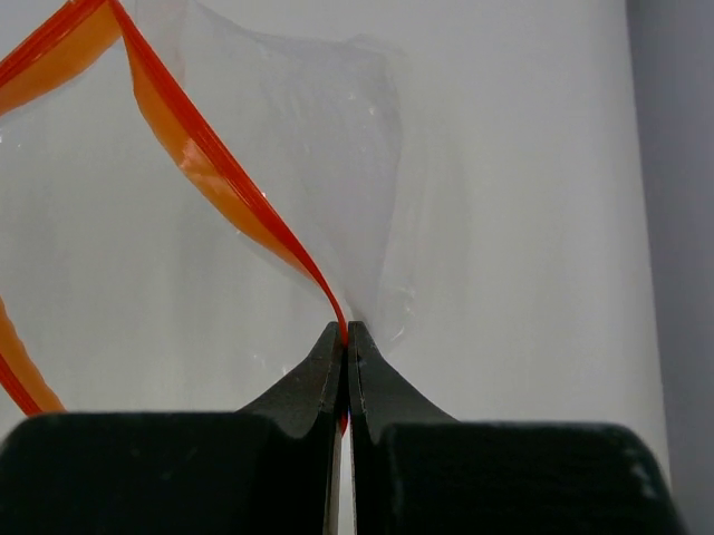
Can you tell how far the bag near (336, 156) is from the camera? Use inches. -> Estimated at 15.6 inches.
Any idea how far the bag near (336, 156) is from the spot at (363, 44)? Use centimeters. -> My estimate is 12.3 centimeters.
